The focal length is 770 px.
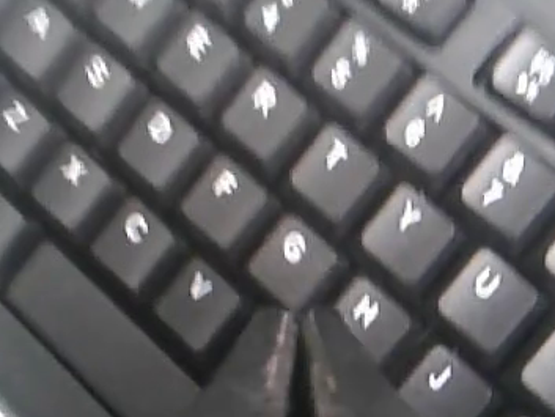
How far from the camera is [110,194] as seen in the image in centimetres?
16.8

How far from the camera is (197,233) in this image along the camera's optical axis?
0.163 m

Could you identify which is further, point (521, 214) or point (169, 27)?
point (169, 27)

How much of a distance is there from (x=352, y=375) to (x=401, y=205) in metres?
0.063

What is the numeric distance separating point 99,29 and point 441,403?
0.351ft

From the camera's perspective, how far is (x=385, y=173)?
154 mm

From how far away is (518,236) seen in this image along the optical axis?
146mm

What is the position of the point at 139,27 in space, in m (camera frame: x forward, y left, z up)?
(0.167, 0.030, 0.039)

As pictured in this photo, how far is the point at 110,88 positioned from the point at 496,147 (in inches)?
3.23

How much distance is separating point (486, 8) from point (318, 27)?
0.110ft

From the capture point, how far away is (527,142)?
0.484 feet

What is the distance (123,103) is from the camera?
0.168 metres

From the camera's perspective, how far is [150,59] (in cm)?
16.8

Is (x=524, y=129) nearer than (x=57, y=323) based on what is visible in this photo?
Yes

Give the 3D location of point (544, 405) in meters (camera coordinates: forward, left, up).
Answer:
(0.142, -0.049, -0.036)

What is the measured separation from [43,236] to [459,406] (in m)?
0.094

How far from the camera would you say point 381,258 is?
5.97 inches

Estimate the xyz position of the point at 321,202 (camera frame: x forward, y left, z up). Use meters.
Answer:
(0.155, -0.009, 0.001)

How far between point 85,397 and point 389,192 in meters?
0.079

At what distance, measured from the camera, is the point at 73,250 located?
0.170m
